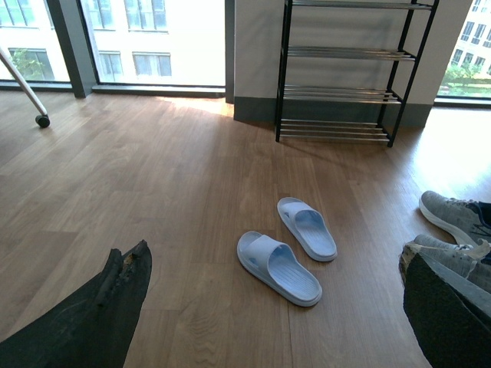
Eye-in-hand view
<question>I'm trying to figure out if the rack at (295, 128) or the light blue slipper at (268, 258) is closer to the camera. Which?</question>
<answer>the light blue slipper</answer>
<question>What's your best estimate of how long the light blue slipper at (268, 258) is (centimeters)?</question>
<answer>23 cm</answer>
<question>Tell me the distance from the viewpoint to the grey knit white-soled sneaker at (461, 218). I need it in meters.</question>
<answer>0.82 m</answer>
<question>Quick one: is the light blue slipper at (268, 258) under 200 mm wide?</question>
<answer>yes</answer>
